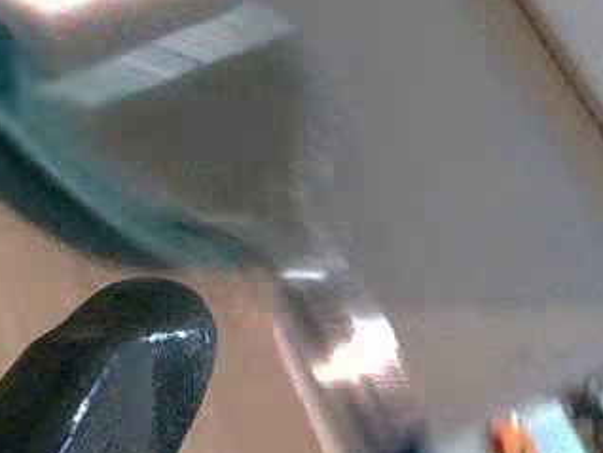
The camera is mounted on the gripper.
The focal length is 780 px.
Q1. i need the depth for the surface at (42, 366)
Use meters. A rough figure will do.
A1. Somewhere near 0.07 metres.

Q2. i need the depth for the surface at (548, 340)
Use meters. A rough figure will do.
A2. Somewhere near 0.38 metres.

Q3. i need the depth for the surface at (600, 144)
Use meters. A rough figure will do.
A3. Somewhere near 0.38 metres.

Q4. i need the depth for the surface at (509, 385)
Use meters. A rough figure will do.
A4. Somewhere near 0.38 metres.

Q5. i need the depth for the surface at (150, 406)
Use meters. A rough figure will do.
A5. Somewhere near 0.08 metres.

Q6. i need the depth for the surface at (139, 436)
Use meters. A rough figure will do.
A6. Somewhere near 0.08 metres.

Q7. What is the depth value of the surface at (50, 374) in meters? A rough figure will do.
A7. Roughly 0.07 metres.

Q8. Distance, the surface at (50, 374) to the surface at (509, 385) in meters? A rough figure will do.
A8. Close to 0.34 metres.

